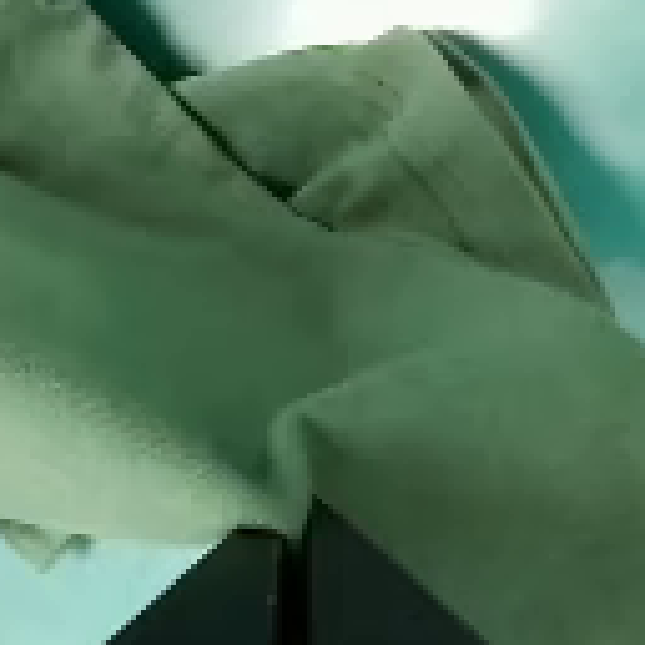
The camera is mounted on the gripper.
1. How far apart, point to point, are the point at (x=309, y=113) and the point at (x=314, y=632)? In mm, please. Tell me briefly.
About 187 mm, straight-line.
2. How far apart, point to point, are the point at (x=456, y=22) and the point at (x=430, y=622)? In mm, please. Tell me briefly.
About 207 mm, straight-line.
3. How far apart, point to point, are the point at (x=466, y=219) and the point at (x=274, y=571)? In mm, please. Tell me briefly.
About 159 mm, straight-line.
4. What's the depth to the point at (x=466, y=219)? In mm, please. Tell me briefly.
Depth: 282 mm.
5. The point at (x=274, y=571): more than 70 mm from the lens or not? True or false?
true
